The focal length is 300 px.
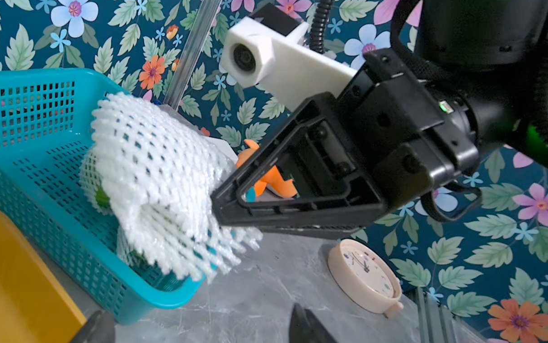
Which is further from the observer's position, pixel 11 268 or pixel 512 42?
pixel 11 268

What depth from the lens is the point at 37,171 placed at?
37.0cm

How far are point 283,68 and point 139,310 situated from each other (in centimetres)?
24.3

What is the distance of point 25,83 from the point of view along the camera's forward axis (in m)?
0.343

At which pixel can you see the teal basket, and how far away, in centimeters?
(13, 124), 34.7 centimeters

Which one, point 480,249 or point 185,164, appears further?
point 480,249

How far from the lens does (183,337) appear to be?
13.50 inches

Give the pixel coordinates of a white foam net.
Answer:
[160,181]

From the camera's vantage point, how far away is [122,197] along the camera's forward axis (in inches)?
4.68

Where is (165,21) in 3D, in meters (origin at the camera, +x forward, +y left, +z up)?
(0.631, 0.246, 0.318)

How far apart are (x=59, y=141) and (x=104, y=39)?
0.209 meters

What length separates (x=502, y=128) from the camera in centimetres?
21.3

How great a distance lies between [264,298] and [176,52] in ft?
1.926

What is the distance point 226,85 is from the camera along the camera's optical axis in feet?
2.578

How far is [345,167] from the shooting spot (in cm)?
15.9

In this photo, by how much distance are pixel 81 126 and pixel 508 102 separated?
20.86 inches

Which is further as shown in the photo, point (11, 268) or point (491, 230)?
point (491, 230)

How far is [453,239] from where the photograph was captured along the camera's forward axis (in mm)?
735

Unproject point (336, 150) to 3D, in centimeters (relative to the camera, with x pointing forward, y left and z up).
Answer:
(16.2, -2.9, 1.1)
